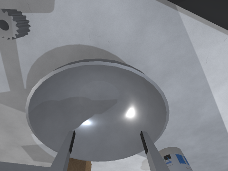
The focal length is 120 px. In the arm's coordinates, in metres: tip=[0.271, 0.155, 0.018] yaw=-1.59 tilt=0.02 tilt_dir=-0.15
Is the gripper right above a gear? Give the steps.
Gear: pixel (13, 21)
Going straight down, the gripper lands at: (106, 97)
Gap right in the image ≈ -0.096 m
Gap up in the image ≈ 0.107 m
Image right, in the arm's axes = (cos(yaw), sin(yaw)) = (cos(-1.59), sin(-1.59)) = (-0.019, -1.000)
Image up, in the arm's axes = (-sin(yaw), cos(yaw)) = (1.000, -0.019)
Move = gap right * image right + gap up * image up = -0.096 * (-0.019, -1.000) + 0.107 * (1.000, -0.019) = (0.109, 0.094) m
Target = tip + move = (0.271, 0.155) + (0.109, 0.094) = (0.380, 0.249) m
Distance to move = sqrt(0.109^2 + 0.094^2) = 0.144 m
Lined up (within 0.02 m)? 0.144 >= 0.02, so no
